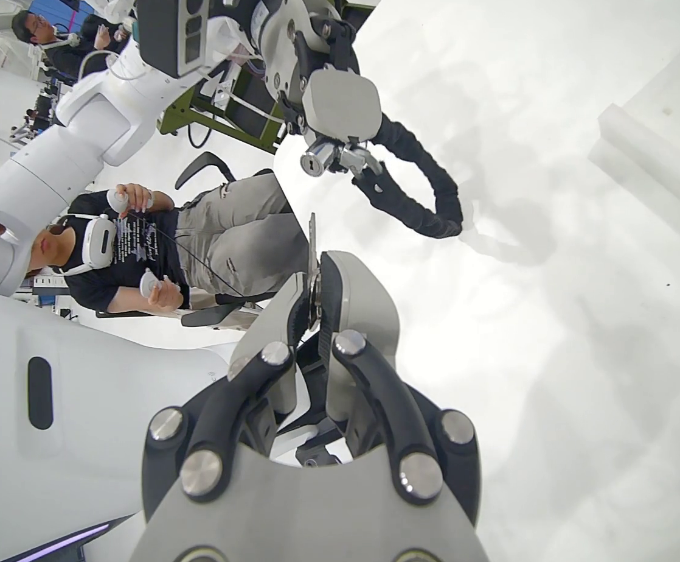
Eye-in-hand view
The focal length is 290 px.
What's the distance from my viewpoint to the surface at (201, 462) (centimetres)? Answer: 5.7 centimeters.
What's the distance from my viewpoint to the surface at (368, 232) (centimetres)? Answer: 53.0 centimeters.
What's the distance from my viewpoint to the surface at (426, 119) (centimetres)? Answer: 46.4 centimeters.
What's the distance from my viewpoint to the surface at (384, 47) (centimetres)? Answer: 51.3 centimeters.
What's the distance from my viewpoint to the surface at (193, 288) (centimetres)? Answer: 112.9 centimeters.
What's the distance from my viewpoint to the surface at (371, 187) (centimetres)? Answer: 22.3 centimeters.
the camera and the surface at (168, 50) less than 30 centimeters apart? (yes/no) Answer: Yes.
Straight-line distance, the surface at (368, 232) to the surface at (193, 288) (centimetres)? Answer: 88.7 centimeters.
